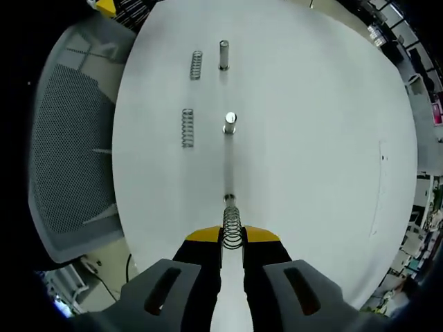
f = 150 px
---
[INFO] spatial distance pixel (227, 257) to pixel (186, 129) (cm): 20.4
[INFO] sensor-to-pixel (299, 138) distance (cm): 19.9
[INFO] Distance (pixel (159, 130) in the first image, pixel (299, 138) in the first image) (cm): 20.6
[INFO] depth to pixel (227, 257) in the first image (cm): 19.7
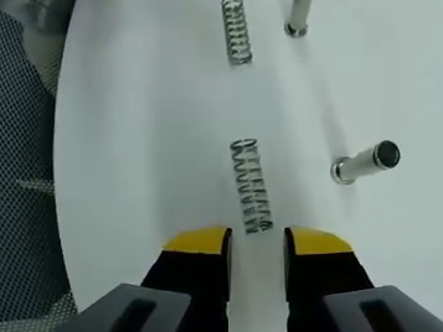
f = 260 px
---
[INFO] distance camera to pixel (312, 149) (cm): 14.8
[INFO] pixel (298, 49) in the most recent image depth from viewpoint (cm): 15.8
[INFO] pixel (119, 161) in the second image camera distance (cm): 16.2
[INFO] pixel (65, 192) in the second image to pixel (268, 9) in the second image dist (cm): 20.0
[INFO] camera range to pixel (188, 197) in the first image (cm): 19.4
